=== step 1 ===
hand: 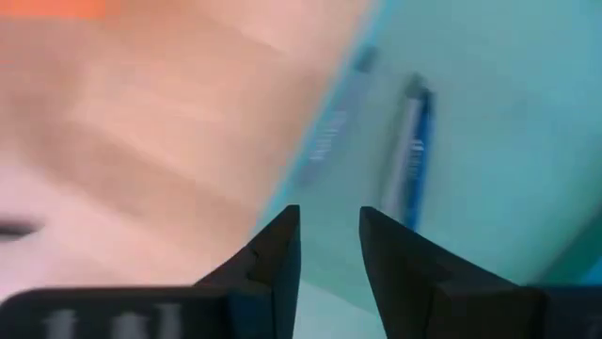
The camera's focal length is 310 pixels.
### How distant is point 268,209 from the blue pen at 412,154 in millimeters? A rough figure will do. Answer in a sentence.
Point 268,209 lies at a distance from the blue pen at 412,154 of about 96 millimetres.

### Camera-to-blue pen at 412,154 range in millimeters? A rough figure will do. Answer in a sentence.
Looking through the camera, the blue pen at 412,154 is about 182 millimetres away.

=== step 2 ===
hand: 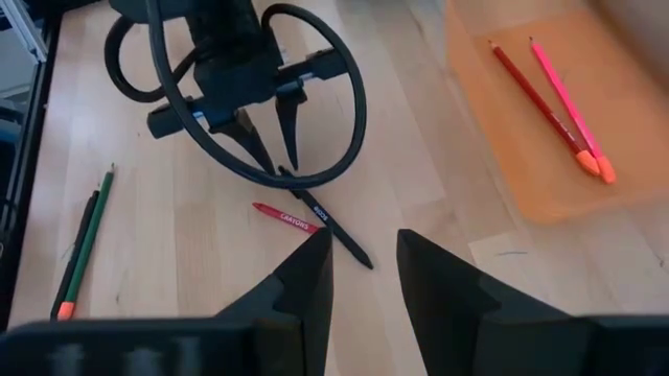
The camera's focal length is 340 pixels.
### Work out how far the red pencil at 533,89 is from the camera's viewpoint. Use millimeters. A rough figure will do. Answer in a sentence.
As far as I can tell, the red pencil at 533,89 is 363 millimetres from the camera.

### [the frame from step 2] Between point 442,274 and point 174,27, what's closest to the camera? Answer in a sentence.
Of point 442,274 and point 174,27, the shallower in depth is point 442,274.

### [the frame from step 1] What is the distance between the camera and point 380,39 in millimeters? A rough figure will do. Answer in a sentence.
In camera coordinates, point 380,39 has a depth of 170 millimetres.

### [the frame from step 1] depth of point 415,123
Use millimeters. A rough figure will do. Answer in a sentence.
Point 415,123 lies at roughly 179 millimetres from the camera.

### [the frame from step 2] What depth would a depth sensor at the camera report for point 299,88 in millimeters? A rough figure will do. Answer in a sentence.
The camera sees point 299,88 at a depth of 293 millimetres.

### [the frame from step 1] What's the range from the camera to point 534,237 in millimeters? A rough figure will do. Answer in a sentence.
Along the camera's viewing axis, point 534,237 is 188 millimetres out.

